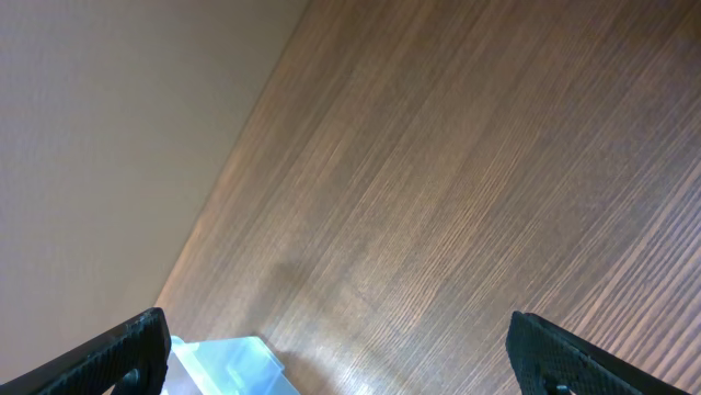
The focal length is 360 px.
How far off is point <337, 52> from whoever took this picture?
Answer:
About 507 millimeters.
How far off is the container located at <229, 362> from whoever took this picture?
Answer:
About 421 millimeters.
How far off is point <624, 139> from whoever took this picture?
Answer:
About 329 millimeters.
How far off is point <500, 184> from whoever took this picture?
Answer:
About 376 millimeters.
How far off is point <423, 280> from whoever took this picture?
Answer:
About 400 millimeters.
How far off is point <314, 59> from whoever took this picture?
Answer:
About 525 millimeters.
